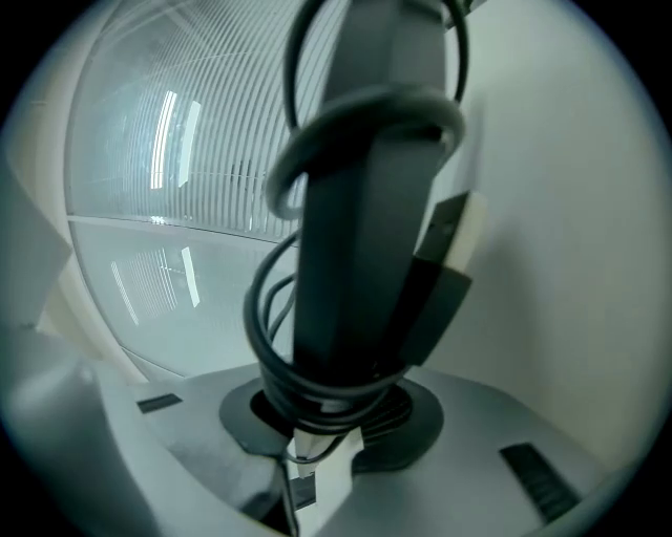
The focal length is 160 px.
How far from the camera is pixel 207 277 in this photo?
0.442 meters

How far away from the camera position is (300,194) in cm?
38.0

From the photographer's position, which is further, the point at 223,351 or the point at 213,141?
the point at 223,351

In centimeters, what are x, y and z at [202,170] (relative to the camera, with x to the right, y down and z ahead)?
(-36.0, -26.2, 30.7)

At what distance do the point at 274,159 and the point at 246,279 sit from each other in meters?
0.357

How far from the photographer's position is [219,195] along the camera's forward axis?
34.8cm

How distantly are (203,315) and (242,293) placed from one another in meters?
0.234

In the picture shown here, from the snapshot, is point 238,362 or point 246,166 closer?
point 246,166

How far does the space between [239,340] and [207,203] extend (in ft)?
1.754

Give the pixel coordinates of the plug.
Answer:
(447, 283)

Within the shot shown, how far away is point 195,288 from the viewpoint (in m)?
0.453

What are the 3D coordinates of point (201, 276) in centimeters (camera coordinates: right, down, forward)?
(-45.5, 2.7, 43.7)

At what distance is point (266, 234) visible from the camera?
0.418 meters

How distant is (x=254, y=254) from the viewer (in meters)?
0.430

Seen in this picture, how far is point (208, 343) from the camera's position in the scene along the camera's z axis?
569mm

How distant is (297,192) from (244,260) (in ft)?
0.831

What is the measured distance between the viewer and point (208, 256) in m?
0.413

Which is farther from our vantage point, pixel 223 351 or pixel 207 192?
pixel 223 351
